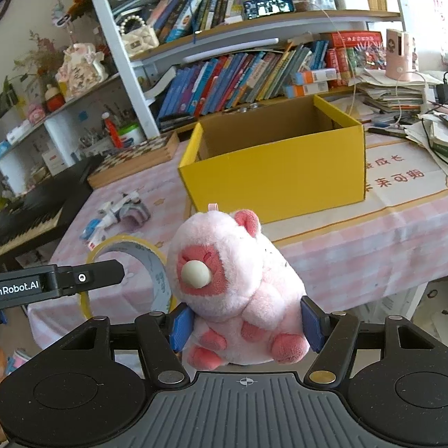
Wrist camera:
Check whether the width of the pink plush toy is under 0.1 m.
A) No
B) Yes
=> B) Yes
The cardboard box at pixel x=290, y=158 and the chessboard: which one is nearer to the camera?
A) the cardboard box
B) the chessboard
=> A) the cardboard box
